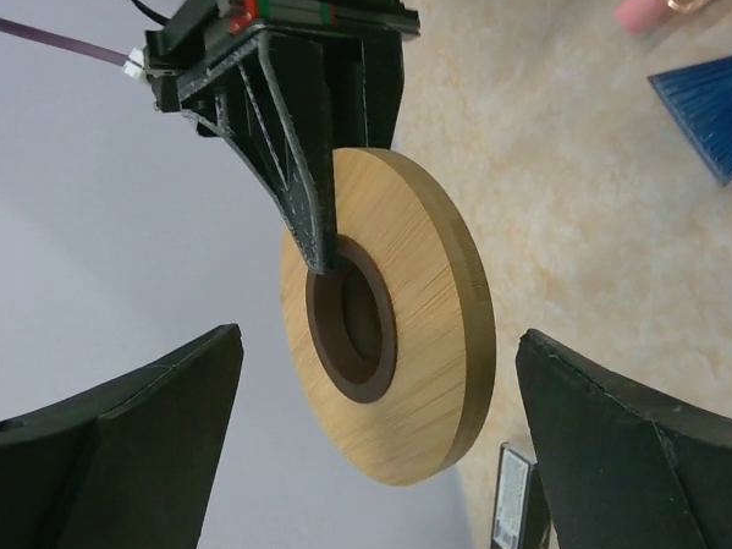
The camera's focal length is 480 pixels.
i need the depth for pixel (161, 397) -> roughly 3.8 in
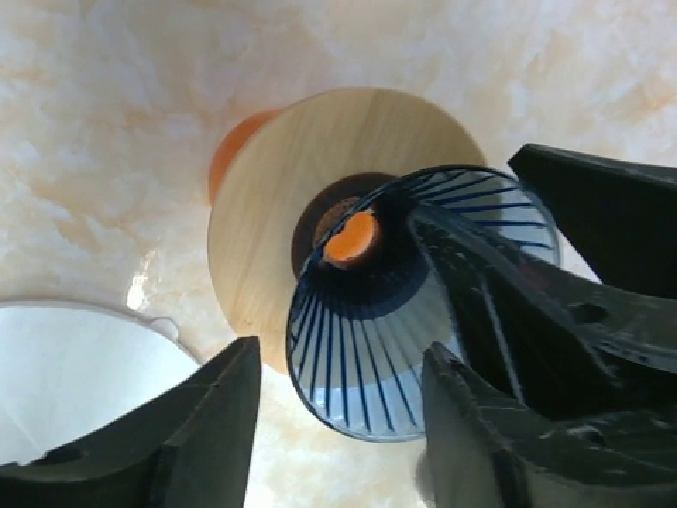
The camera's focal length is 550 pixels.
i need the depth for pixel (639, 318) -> roughly 4.7 in
